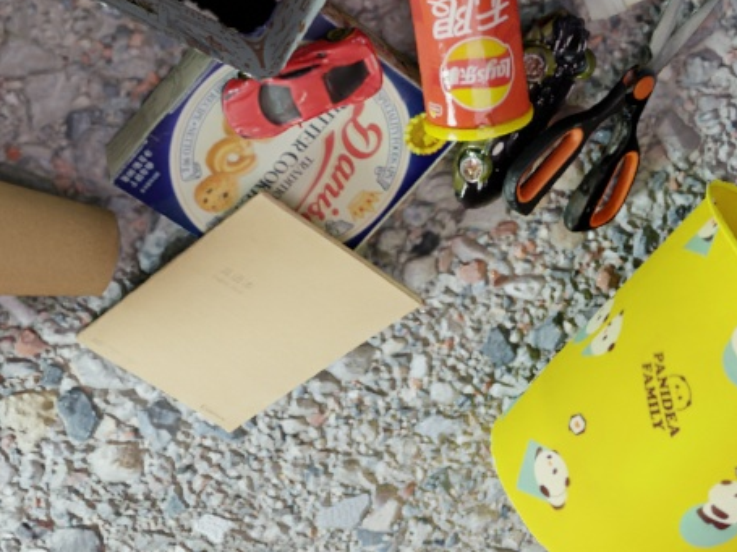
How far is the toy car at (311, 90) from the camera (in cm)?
95.7
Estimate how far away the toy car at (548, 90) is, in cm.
103.2
